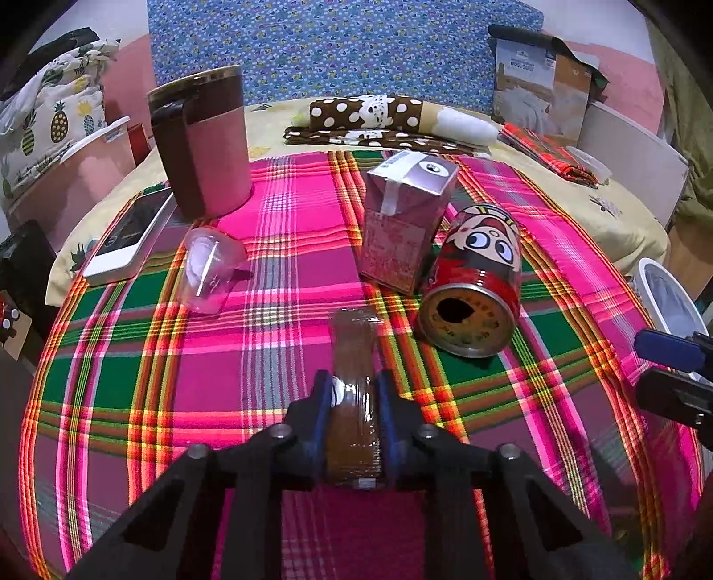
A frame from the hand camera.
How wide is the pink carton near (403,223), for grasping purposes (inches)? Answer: The pink carton near (403,223): about 1.5 in.
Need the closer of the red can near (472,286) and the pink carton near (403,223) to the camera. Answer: The red can is closer to the camera.
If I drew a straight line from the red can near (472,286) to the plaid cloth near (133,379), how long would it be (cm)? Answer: 18.4 cm or so.
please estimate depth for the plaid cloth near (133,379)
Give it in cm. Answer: Roughly 11.9 cm from the viewpoint.
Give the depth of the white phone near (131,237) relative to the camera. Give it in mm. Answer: 187 mm, roughly.
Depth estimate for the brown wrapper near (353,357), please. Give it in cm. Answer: 12.3 cm from the camera.
